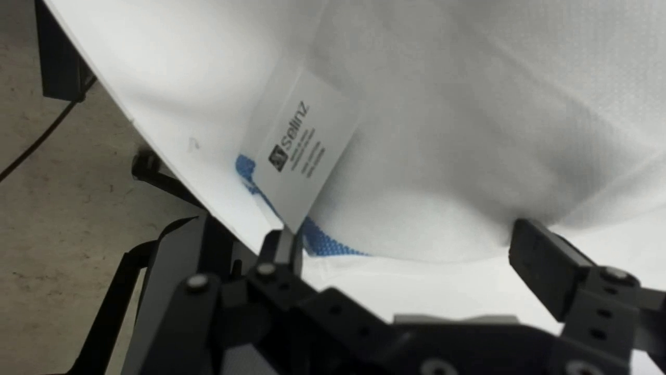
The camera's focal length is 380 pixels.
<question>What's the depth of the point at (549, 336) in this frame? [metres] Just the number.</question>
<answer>0.093</answer>
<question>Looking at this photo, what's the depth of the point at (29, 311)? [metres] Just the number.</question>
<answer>1.138</answer>
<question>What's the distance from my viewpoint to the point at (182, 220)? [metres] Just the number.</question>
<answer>0.577</answer>
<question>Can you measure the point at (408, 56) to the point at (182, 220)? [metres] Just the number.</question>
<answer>0.516</answer>
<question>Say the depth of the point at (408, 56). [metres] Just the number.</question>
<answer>0.140</answer>
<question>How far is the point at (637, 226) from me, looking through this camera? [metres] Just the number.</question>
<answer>0.237</answer>
